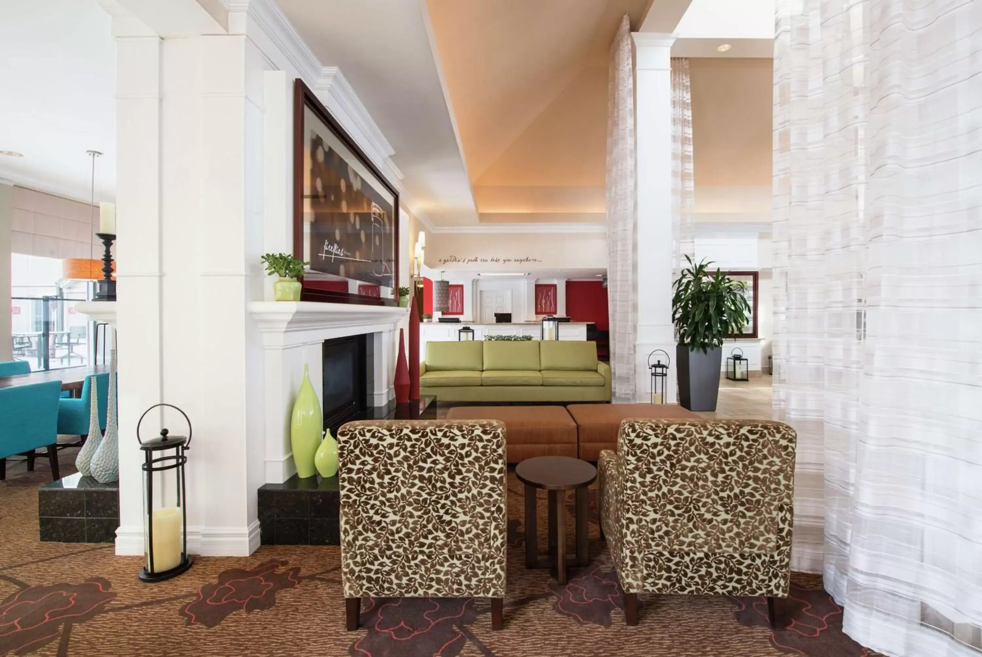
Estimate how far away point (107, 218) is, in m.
2.379
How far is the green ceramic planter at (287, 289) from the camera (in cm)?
226.2
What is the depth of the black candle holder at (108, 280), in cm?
251.0
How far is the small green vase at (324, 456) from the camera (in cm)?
244.1
